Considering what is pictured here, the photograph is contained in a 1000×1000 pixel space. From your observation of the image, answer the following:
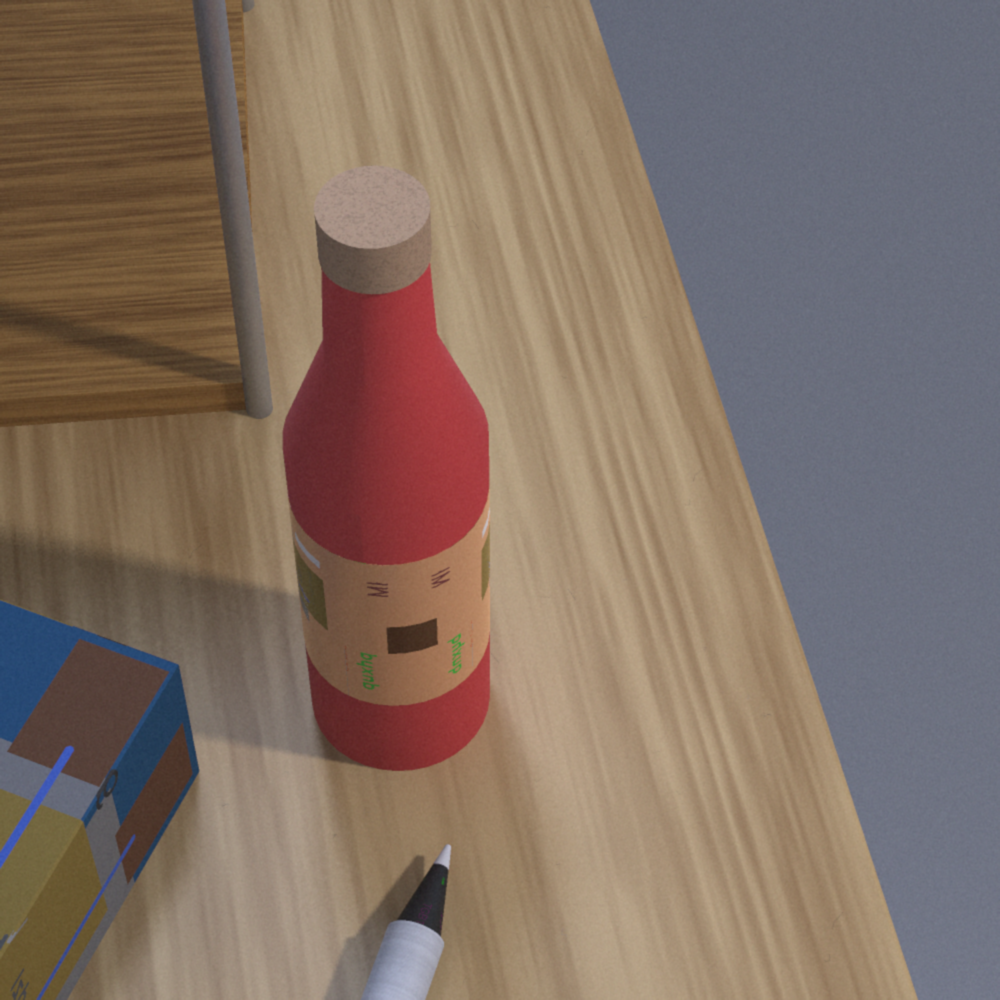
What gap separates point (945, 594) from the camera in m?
1.85

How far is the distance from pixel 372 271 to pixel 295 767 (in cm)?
22.6

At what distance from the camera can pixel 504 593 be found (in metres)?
0.81

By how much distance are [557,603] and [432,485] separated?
0.531ft

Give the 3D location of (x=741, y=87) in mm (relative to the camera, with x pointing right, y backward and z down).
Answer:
(230, -2213, -393)

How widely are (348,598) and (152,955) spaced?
13.3 centimetres

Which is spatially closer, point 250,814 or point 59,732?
point 59,732

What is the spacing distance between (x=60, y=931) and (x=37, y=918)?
2.2cm

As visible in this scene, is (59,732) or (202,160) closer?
(59,732)

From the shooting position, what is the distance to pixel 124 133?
925mm

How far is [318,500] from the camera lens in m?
0.66

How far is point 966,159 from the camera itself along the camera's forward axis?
7.066 ft

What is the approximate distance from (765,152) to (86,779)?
1.57 meters

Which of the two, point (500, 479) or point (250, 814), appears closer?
point (250, 814)

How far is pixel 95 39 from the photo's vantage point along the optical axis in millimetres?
959

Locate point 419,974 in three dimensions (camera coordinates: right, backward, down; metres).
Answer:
(-0.024, -0.702, 0.143)

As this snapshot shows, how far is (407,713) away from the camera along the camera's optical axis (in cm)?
73.6

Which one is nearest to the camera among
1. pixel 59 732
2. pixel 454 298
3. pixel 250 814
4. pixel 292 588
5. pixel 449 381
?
pixel 449 381

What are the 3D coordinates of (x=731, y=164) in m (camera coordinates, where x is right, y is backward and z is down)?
(0.214, -2.149, -0.310)

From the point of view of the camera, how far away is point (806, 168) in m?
2.15

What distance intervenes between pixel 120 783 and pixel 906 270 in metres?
1.48

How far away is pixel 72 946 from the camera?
70.3 centimetres

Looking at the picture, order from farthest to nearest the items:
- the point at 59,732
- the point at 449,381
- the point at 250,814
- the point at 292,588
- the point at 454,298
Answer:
the point at 454,298
the point at 292,588
the point at 250,814
the point at 59,732
the point at 449,381
